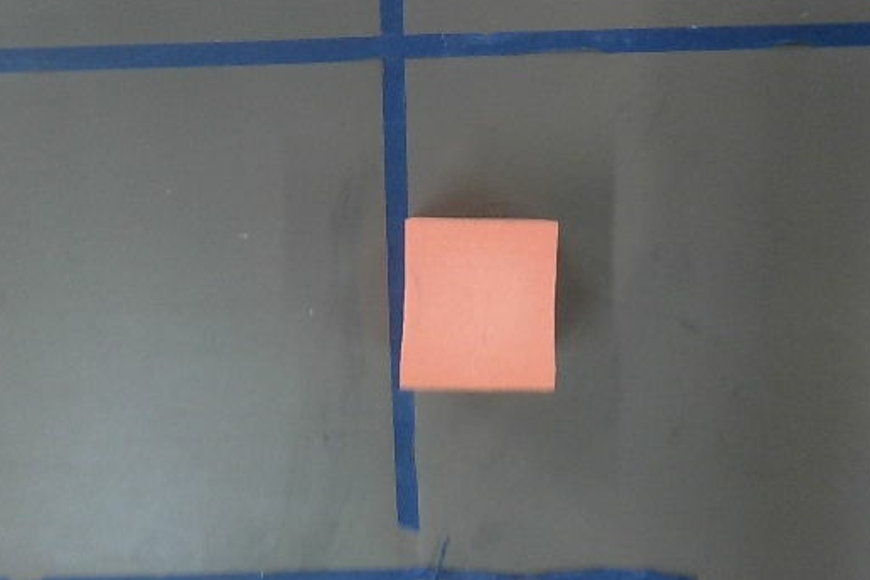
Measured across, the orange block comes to 5.5 centimetres.
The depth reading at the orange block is 29.3 centimetres.
